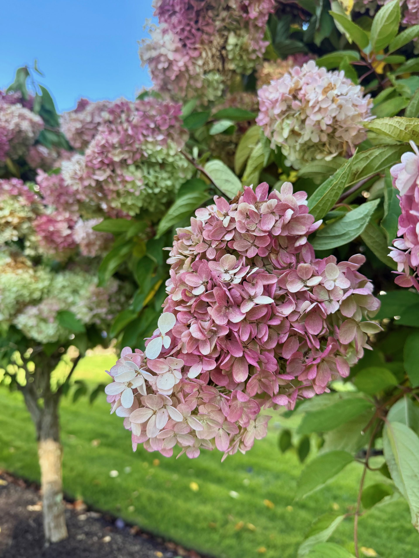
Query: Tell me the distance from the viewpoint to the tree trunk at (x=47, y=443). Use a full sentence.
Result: The tree trunk at (x=47, y=443) lies at roughly 1943 mm from the camera.
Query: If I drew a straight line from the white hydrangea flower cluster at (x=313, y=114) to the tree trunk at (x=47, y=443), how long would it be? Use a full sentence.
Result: The white hydrangea flower cluster at (x=313, y=114) and the tree trunk at (x=47, y=443) sit about 1691 mm from each other.
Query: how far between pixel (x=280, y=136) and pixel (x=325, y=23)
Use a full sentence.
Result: The vector from pixel (x=280, y=136) to pixel (x=325, y=23) has a length of 416 mm.
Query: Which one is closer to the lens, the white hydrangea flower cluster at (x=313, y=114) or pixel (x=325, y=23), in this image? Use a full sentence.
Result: Weighing the white hydrangea flower cluster at (x=313, y=114) against pixel (x=325, y=23) for camera distance, the nearer is the white hydrangea flower cluster at (x=313, y=114).
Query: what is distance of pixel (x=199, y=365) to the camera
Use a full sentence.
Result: The z-distance from the camera to pixel (x=199, y=365) is 494 mm.
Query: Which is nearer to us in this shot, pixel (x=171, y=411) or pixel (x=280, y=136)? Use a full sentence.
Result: In the depth comparison of pixel (x=171, y=411) and pixel (x=280, y=136), the closer one is pixel (x=171, y=411).
